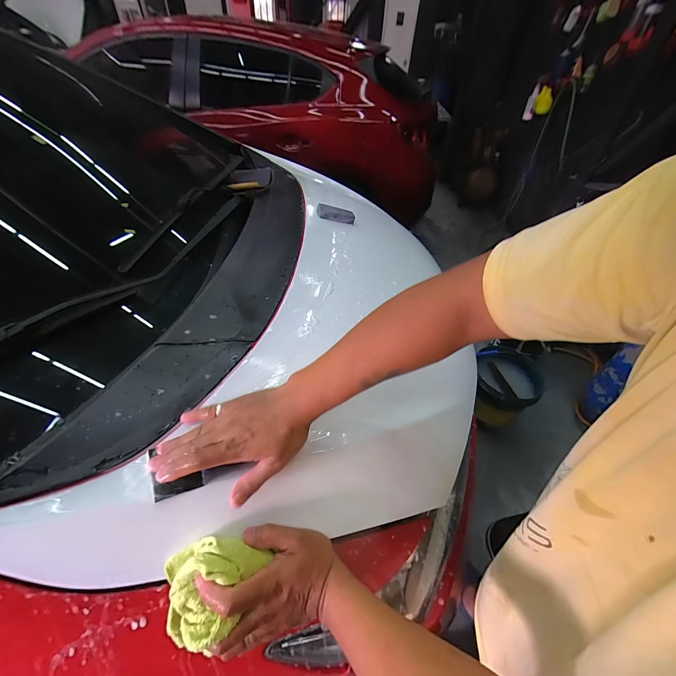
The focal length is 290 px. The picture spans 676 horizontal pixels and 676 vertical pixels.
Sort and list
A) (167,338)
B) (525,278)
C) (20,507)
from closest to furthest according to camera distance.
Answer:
(525,278)
(20,507)
(167,338)

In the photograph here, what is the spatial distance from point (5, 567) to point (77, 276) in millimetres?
1895

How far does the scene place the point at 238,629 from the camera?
0.295 m

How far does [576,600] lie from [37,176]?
249.9 cm

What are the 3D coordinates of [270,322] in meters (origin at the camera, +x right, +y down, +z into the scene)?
(-0.119, -0.027, 0.518)

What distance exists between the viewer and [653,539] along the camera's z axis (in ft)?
0.674

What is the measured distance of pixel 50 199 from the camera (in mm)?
1621

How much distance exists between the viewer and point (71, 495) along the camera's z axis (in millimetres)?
306

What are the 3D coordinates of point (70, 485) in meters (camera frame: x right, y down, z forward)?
(-0.283, 0.156, 0.311)

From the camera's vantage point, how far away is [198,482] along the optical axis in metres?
0.340

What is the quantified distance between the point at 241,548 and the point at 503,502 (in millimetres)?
1313

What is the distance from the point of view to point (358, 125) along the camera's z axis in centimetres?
208.8

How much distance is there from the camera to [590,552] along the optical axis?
254mm

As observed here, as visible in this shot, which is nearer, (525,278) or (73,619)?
(525,278)

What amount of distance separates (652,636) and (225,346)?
0.498 metres

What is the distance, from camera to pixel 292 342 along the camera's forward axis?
0.514 meters

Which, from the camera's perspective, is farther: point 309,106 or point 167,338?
point 309,106

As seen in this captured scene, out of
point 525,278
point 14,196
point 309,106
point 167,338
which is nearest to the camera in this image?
point 525,278

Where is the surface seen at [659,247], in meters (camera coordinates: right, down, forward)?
(0.219, -0.062, 0.201)

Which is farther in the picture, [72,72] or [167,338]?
[72,72]

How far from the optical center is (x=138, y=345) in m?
0.522

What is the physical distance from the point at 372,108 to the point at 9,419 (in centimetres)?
237.5

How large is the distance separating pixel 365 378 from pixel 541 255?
20.8 cm
